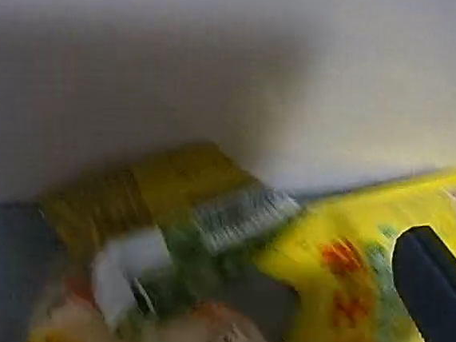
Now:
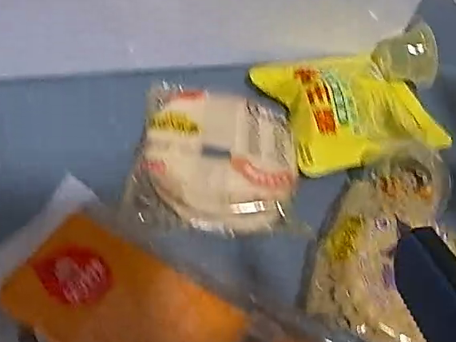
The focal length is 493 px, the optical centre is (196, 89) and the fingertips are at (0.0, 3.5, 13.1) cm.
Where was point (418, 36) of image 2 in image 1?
out of view
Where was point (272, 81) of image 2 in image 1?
[280, 260]
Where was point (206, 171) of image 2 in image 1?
out of view
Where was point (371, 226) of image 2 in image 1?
out of view
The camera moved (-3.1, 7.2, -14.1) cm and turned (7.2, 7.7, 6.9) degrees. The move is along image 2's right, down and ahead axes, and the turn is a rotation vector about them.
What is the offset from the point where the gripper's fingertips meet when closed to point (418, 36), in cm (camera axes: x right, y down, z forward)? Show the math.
In image 1: out of view, so can't triangulate
Depth by eye ≈ 32.3 cm
Right of the camera ≈ 15.7 cm
Down from the camera ≈ -3.8 cm
Offset = (right, down, depth) - fingertips = (15.7, -3.8, 32.3) - (0.0, 3.5, 13.1) = (15.7, -7.3, 19.2) cm
Between the fingers? no
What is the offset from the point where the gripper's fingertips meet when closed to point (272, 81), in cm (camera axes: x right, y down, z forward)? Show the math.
In image 1: (280, 260)
Lens distortion: noticeable, but triangulation still works here
Corrected for the turn = (280, 260) rotated by (-7.2, -7.7, -6.9) degrees = (240, 321)
Parallax in y = 321 - 81 = 240 px
Pixels from centre = 321 - 89 = 232 px
Depth = (focal length * move down - pixels from centre * move ahead) / parallax = (493 * 7.2 - 232 * (-14.1)) / 240 = (3549.6 - (-3271.2)) / 240 = 6820.8 / 240 = 28.4 cm
Right of the camera = (x - centre x) * depth / focal length = (272 - 196) * 28.4 / 493 = 4.4 cm
Down from the camera = (y - centre y) * depth / focal length = (81 - 89) * 28.4 / 493 = -0.5 cm
Offset = (right, down, depth) - fingertips = (4.4, -0.5, 28.4) - (0.0, 3.5, 13.1) = (4.4, -4.0, 15.3) cm
Between the fingers? no
